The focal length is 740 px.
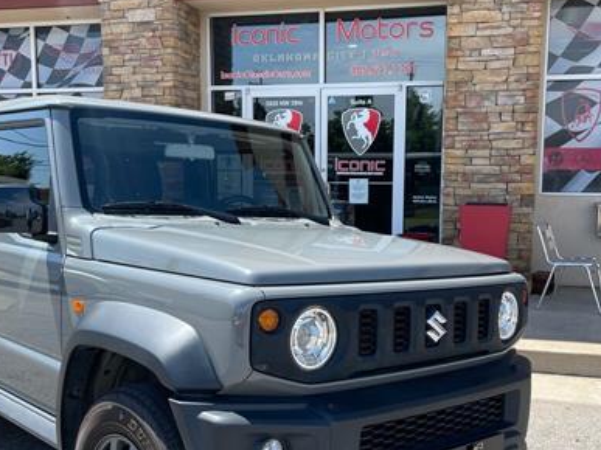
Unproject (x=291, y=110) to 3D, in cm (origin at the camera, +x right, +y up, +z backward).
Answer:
(-13, 160, -1039)

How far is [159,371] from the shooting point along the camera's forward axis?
2.44 meters

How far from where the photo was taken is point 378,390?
254 centimetres

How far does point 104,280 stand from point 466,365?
1447 millimetres

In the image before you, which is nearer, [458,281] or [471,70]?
[458,281]

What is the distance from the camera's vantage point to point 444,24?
32.2 feet

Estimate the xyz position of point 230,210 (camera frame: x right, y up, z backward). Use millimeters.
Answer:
(-341, 71, -3599)

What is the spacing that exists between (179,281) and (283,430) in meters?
0.63

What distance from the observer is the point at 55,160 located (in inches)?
127

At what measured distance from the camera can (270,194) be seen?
3.86m

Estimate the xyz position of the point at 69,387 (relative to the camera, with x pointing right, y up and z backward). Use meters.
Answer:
(-0.94, -0.66, -2.97)

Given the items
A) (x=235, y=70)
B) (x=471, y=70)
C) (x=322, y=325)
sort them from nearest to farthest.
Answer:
(x=322, y=325), (x=471, y=70), (x=235, y=70)

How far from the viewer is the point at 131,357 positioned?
2.57 m

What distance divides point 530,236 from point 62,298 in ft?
22.3

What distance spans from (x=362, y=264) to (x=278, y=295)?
1.35ft

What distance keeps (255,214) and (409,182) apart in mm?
6566

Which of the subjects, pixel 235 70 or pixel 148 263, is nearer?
pixel 148 263

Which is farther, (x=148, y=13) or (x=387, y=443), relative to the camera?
(x=148, y=13)

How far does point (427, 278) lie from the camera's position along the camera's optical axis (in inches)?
109

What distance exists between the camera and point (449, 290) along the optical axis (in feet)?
9.14

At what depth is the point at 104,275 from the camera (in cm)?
284

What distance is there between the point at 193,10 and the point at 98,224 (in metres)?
7.73

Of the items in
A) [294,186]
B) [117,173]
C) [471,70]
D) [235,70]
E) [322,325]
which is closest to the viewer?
[322,325]
